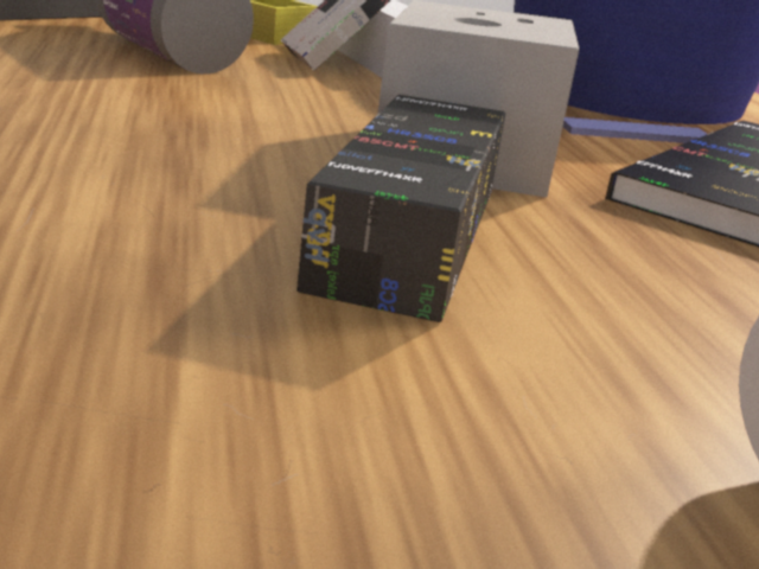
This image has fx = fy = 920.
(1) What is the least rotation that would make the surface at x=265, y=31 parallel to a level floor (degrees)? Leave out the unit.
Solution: 90
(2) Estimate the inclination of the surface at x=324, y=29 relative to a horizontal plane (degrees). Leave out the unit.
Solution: 44
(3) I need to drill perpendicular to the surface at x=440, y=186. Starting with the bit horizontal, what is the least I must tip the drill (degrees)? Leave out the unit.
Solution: 90
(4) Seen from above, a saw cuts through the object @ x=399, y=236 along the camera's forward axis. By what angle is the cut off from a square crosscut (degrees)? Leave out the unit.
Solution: 77
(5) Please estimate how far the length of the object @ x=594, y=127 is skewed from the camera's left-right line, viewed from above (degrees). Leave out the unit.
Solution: 7
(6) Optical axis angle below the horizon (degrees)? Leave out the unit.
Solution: 24
